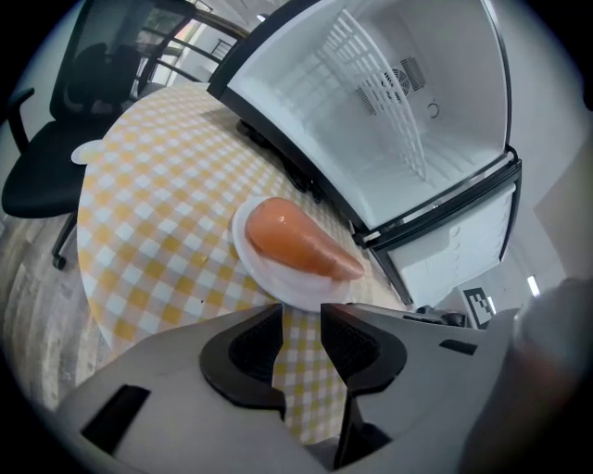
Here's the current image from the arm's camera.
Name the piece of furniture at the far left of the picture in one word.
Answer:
Chair
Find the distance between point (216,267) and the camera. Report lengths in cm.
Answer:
about 9.1 cm
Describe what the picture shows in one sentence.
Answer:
A gripper reaches towards an orange, tapered object on a white plate, on a table with a yellow and white checked cloth, beside an open, empty mini fridge.
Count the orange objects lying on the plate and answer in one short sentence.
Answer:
There is one orange object on the plate.
